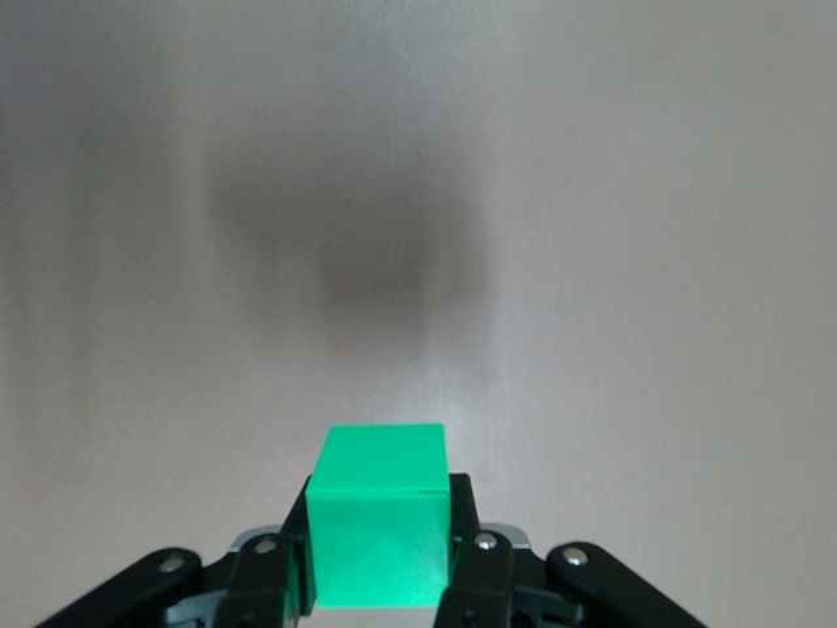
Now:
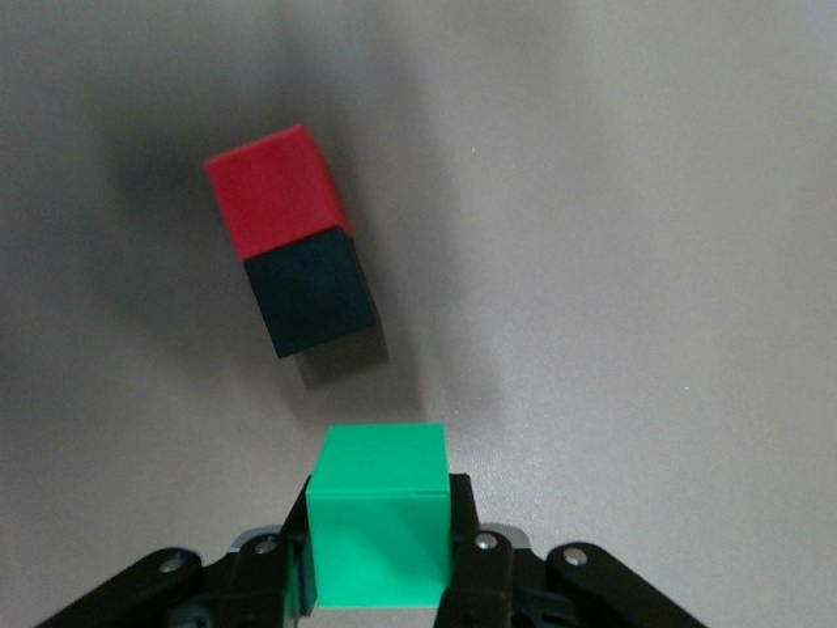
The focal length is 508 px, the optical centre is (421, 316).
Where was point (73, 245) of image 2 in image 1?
out of view
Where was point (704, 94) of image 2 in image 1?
out of view
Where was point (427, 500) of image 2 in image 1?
moved
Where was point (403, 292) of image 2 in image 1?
out of view
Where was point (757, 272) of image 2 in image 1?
out of view
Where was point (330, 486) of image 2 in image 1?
moved
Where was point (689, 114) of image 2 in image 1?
out of view
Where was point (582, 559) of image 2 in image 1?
on the gripper
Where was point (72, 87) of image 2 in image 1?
out of view
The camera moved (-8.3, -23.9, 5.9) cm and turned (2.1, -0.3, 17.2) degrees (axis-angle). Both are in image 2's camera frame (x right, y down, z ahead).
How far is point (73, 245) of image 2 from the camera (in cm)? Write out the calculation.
Match in image 1: out of view, so can't triangulate
Depth ≈ 19.8 cm
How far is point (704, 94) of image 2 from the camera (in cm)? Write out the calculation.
Match in image 1: out of view, so can't triangulate
Depth ≈ 20.5 cm
